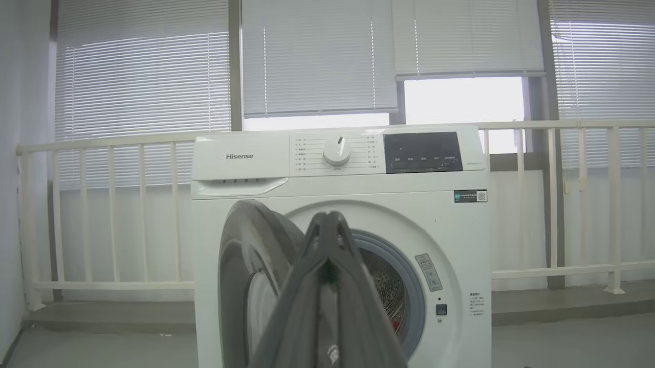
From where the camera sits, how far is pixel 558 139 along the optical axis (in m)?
1.190

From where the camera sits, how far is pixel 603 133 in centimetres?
115.1

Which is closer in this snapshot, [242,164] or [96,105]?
[242,164]

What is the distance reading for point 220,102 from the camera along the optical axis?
127.2 centimetres

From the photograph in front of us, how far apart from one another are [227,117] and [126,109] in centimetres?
54.9

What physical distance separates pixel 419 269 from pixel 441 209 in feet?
0.422

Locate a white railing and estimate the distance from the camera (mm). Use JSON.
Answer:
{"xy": [103, 204], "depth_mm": 1113}

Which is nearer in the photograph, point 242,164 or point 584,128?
point 242,164

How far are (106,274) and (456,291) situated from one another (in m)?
1.451

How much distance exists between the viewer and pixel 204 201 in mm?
496

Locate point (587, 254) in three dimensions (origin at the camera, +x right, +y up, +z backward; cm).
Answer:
(129.4, -38.1, -117.1)

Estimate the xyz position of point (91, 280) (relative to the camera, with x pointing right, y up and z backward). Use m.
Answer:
(-1.091, -0.481, -1.108)

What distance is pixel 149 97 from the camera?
1276 millimetres

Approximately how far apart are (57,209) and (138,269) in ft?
1.597

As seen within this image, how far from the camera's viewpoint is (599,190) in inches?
45.79

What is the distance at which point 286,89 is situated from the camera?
1.295 metres

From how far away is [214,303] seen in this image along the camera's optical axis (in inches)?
18.80
